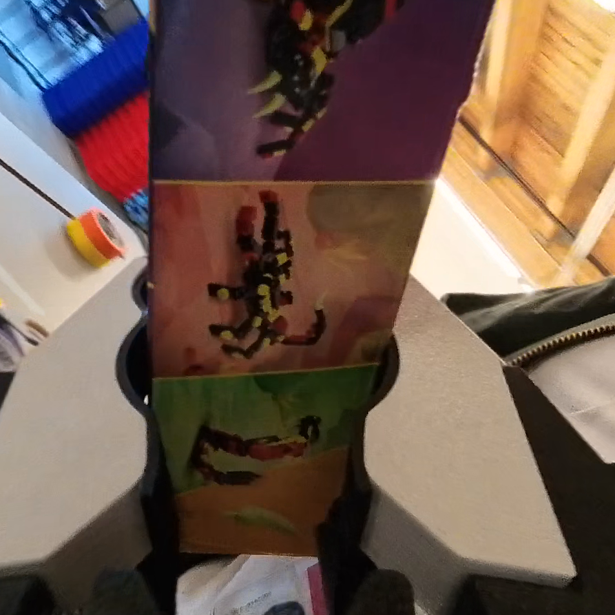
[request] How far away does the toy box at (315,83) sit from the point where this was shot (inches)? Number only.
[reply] 2.9
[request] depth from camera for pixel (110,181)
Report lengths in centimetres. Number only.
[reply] 430.2
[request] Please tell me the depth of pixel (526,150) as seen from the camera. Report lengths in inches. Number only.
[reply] 191.1
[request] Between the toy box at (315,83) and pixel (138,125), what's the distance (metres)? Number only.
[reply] 4.629
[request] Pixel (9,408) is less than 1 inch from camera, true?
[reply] No.
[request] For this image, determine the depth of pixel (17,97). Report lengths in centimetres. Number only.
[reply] 352.7
